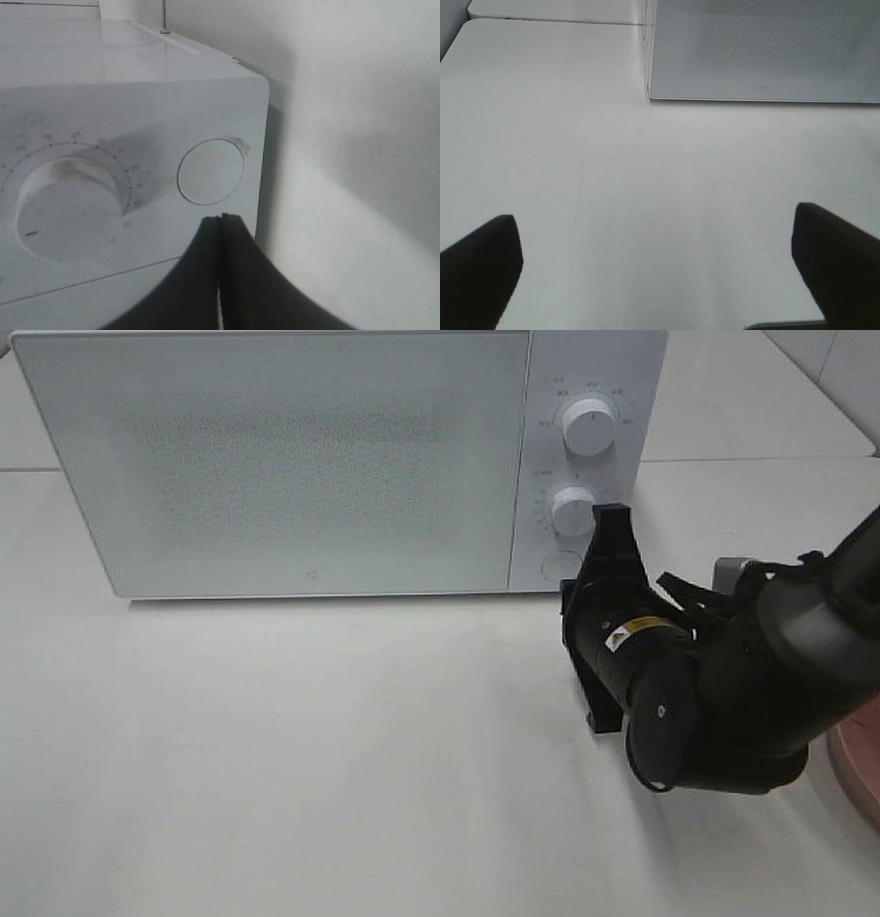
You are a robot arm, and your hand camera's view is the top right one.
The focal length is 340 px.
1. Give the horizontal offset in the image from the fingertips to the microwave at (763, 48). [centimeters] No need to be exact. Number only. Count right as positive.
+16
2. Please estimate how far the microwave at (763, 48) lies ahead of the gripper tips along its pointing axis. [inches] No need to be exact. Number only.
16
